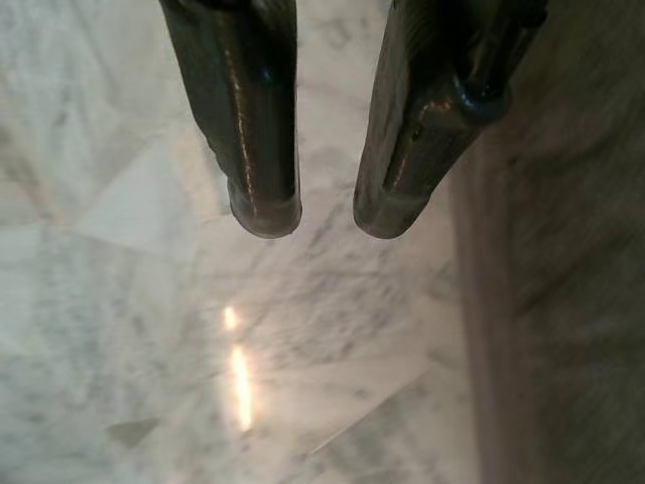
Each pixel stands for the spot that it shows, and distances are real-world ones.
What distance separates point x=256, y=294 from point x=336, y=285? Tell me briefly. Answer: The Euclidean distance from point x=256, y=294 to point x=336, y=285 measures 6.1 in.
How much is the distance from point x=33, y=368 to point x=399, y=144? Answer in a sentence. Answer: Measured in 3D, the distance from point x=33, y=368 to point x=399, y=144 is 43.2 in.
camera to point x=256, y=294 distance pls
Tell me briefly. Answer: The z-distance from the camera to point x=256, y=294 is 30.0 in.
What distance separates point x=399, y=144 from the camera? Tell me briefly. Answer: The distance from the camera to point x=399, y=144 is 2.6 in.
